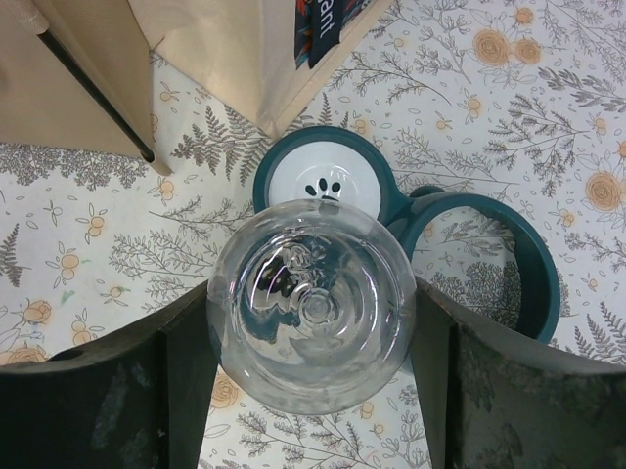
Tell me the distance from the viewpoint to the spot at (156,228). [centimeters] 31.1 cm
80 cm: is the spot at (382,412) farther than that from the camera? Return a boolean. false
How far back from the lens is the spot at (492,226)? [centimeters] 35.4 cm
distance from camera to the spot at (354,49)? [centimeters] 35.6 cm
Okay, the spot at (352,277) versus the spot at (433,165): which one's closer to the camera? the spot at (352,277)
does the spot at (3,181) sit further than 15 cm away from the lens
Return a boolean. true
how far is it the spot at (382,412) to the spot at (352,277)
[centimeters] 24.5 cm
